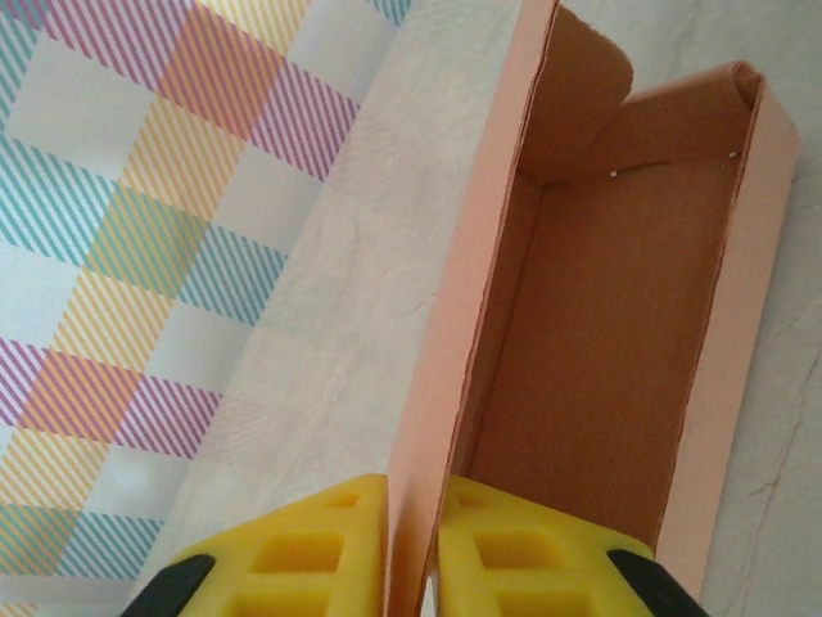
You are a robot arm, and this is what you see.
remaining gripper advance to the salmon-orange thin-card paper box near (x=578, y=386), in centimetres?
8.1 centimetres
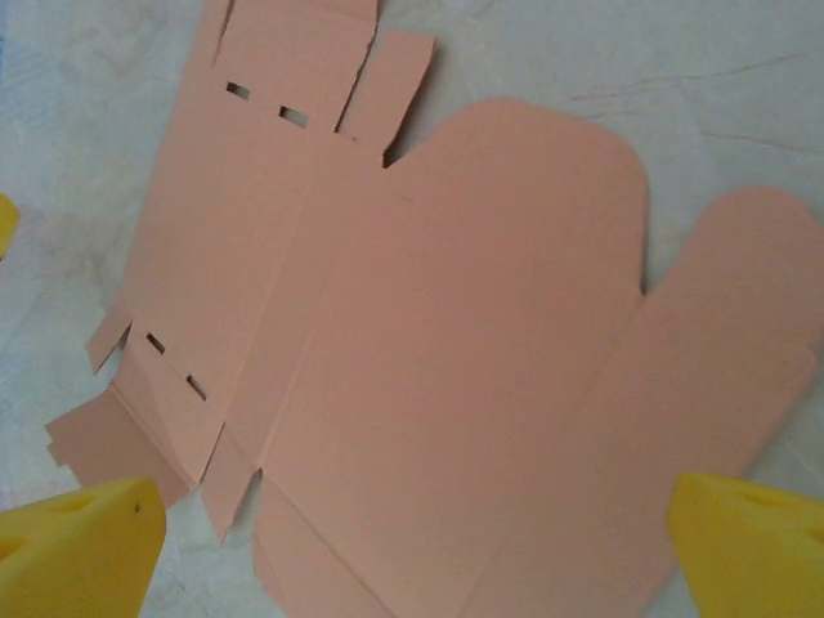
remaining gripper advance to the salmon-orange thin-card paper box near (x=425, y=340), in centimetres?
9.1 centimetres
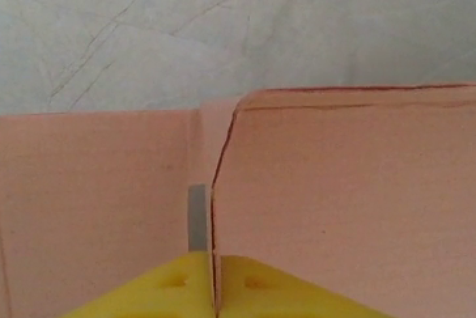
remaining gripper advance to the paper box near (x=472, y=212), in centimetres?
5.1 centimetres
